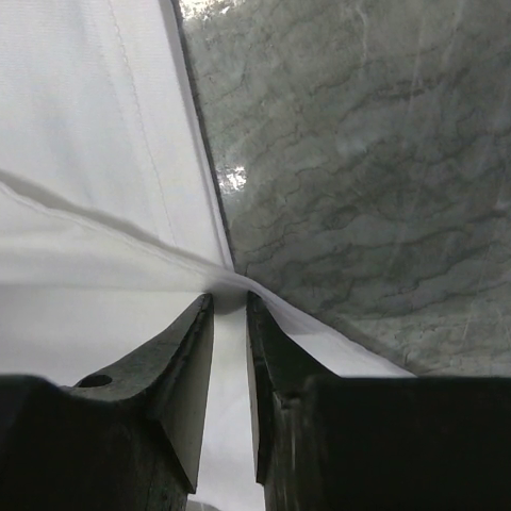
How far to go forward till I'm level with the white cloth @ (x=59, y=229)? 0.019 m ahead.
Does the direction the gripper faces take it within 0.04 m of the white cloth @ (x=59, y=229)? No
